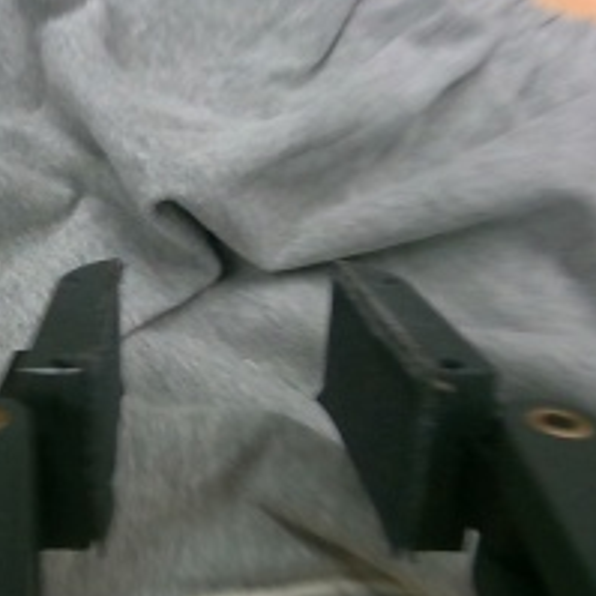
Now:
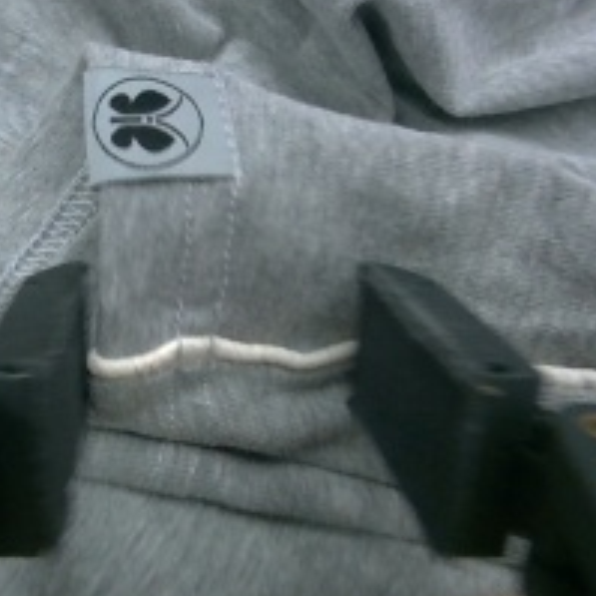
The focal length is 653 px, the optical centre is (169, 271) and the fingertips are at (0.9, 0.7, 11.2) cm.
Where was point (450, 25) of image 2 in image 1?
[245, 206]
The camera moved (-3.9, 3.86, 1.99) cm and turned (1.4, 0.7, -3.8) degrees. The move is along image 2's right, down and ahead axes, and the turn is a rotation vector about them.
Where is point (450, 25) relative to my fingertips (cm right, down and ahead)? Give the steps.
In image 1: (245, 206)
Lens distortion: small
With the camera's turn undone = (245, 206) rotated by (-1.4, -0.7, 3.8) degrees = (240, 227)
Disparity in x = 240 - 450 = -210 px
Pixels from centre = 240 - 169 = 71 px
Depth = (focal length * move right - pixels from centre * move ahead) / disparity = (653 * (-3.9) - 71 * 1.99) / (-210) = (-2546.7 - 141.29) / (-210) = -2687.99 / (-210) = 12.8 cm
Right of the camera = (x - centre x) * depth / focal length = (450 - 169) * 12.8 / 653 = 5.5 cm
Down from the camera = (y - centre y) * depth / focal length = (25 - 271) * 12.8 / 653 = -4.8 cm
From the fingertips = (right, down, depth) - fingertips = (5.5, -4.8, 12.8) - (0.9, 0.7, 11.2) = (4.6, -5.5, 1.6) cm
Would closing now pinch that exact spot? no
